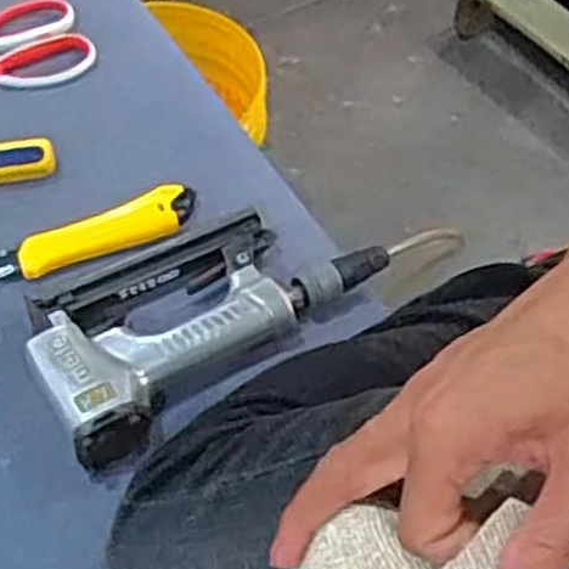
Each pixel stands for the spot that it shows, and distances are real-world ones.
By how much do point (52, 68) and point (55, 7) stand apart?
75 millimetres

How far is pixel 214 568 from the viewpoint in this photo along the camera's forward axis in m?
0.423

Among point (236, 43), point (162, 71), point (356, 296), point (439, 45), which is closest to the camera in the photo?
point (356, 296)

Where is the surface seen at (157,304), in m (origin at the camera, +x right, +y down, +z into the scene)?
(-0.089, 0.014, 0.640)

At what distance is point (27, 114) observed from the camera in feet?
2.443

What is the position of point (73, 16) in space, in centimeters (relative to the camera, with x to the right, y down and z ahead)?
(-18.7, -23.6, 83.2)

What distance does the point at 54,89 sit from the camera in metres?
0.778

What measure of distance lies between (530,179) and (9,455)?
55.12 inches

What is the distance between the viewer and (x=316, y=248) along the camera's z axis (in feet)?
2.219

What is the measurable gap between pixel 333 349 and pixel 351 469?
20.1cm

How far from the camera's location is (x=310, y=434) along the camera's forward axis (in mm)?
456

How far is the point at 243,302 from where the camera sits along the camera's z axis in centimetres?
61.5

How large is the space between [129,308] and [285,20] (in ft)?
5.012

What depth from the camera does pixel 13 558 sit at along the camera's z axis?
0.532 m

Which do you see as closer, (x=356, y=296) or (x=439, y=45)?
(x=356, y=296)

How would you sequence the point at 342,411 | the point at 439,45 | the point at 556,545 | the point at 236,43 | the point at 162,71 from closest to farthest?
the point at 556,545 → the point at 342,411 → the point at 162,71 → the point at 236,43 → the point at 439,45

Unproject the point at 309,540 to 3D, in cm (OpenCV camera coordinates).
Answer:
(1.0, 10.1, 35.7)

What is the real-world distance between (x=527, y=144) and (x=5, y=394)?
144.2 cm

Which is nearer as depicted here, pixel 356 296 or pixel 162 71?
pixel 356 296

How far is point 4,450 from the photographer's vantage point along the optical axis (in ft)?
1.892

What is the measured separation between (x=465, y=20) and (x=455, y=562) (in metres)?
1.737

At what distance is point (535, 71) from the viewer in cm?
193.8

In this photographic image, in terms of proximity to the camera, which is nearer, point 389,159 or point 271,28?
point 389,159
